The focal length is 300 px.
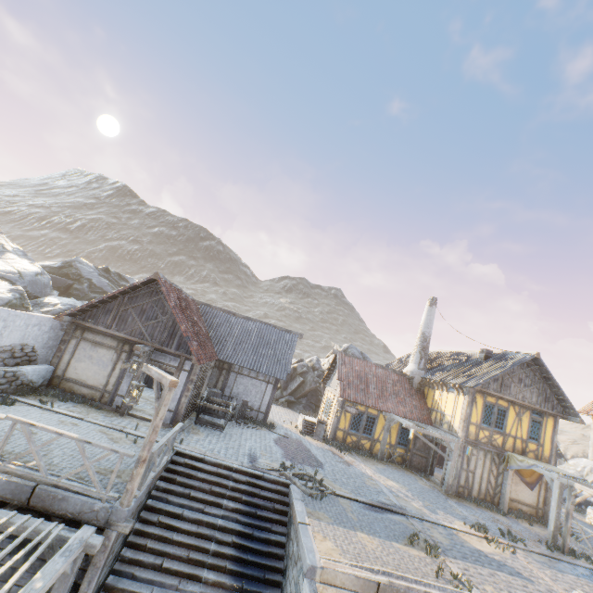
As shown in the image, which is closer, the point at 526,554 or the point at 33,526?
the point at 33,526

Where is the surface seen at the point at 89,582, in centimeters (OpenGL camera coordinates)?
(-443, -611, -634)

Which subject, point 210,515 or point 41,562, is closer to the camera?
point 41,562

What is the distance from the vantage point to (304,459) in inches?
561

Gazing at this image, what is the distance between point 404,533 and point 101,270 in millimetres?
33614

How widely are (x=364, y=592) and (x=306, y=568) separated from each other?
5.01 ft

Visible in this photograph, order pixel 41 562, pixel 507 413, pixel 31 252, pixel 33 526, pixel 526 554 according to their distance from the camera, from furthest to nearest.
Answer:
pixel 31 252 → pixel 507 413 → pixel 526 554 → pixel 41 562 → pixel 33 526

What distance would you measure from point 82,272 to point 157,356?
2148 centimetres

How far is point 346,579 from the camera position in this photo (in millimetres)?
7055

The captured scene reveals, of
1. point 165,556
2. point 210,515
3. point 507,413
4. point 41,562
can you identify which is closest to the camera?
point 41,562

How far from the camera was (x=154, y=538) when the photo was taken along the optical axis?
8.46m

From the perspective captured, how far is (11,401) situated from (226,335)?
10434 mm

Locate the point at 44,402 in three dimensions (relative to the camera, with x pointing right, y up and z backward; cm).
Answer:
(-917, -385, -1077)

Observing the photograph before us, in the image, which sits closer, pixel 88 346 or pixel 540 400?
pixel 88 346

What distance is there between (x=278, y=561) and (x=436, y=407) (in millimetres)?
14598

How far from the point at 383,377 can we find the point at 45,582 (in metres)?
19.5

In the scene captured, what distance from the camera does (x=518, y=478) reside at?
55.2ft

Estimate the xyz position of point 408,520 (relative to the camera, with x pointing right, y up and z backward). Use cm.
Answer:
(423, -847, -1123)

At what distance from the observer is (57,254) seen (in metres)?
79.8

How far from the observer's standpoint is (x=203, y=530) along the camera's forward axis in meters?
8.91

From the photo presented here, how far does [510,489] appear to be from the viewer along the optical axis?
16.7m

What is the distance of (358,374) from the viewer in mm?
20828

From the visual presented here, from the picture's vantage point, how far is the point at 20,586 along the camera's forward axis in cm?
622
